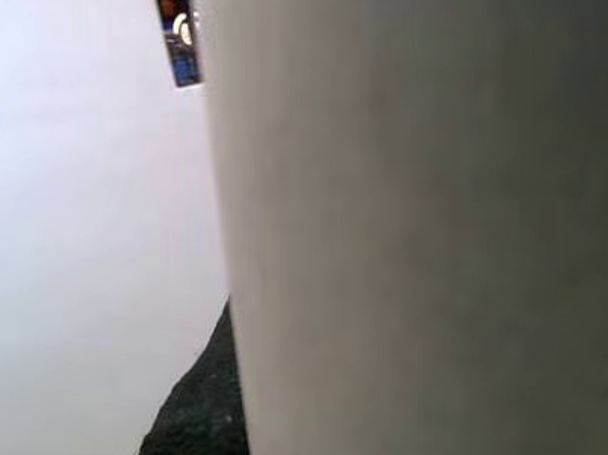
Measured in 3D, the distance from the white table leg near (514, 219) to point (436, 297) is 0.4 inches.
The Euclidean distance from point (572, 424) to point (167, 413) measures 1.7 inches.
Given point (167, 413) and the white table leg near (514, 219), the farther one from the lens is point (167, 413).
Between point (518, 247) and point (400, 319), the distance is 0.5 inches.
